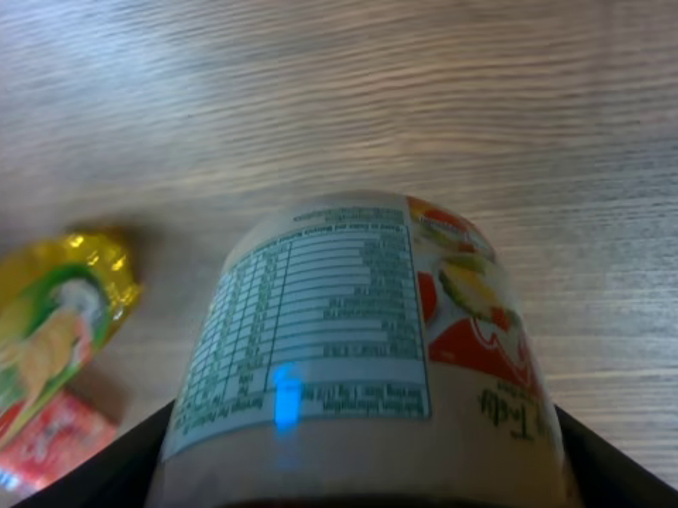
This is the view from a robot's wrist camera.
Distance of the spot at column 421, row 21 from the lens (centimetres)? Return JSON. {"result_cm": 16.2}
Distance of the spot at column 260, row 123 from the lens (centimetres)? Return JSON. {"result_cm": 19.2}
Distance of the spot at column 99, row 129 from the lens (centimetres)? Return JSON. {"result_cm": 20.8}
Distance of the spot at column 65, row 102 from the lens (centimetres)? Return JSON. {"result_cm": 20.5}
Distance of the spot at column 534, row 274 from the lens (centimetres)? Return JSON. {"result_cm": 20.3}
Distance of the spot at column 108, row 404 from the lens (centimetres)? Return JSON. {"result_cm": 30.6}
